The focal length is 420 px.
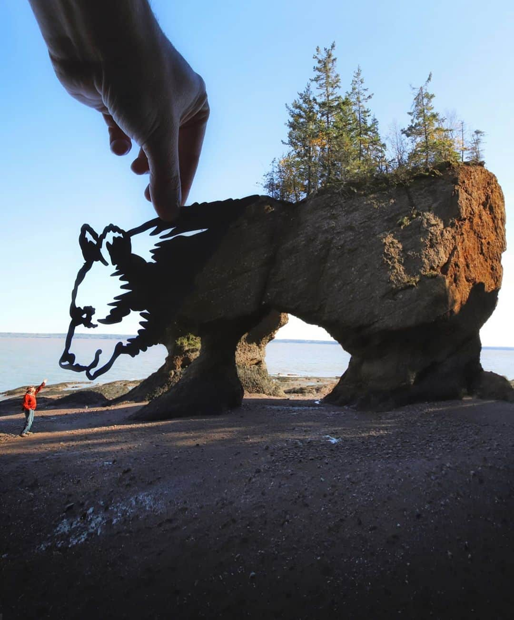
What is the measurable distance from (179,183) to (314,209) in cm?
645

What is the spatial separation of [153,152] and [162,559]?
3.36 m

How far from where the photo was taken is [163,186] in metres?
3.26

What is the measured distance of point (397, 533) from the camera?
12.5ft

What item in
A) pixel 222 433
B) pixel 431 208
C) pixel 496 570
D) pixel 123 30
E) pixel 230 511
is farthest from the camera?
pixel 431 208

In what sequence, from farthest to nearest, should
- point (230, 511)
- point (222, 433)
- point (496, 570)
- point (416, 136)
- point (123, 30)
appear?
point (416, 136) > point (222, 433) > point (230, 511) > point (496, 570) > point (123, 30)

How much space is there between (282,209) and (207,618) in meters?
8.02

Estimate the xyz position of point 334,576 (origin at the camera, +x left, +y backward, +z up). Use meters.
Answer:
(-0.63, -3.43, -2.17)

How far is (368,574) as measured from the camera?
3459mm

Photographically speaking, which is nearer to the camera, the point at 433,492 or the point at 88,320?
the point at 433,492

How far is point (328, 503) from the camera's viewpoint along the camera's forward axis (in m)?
4.27

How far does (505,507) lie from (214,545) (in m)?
2.90

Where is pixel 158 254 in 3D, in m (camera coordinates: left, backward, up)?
(2.12, -9.05, 1.20)

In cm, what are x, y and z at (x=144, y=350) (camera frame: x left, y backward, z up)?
(243, -909, -88)

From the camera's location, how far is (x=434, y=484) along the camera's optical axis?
14.8 ft

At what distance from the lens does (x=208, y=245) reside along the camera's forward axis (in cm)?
923

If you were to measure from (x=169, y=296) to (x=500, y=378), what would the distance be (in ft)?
23.5

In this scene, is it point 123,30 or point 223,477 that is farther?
point 223,477

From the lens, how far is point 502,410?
278 inches

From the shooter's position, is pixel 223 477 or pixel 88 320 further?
pixel 88 320

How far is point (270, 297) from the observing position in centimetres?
905

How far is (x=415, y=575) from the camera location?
3438 millimetres

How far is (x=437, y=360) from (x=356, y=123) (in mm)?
9969
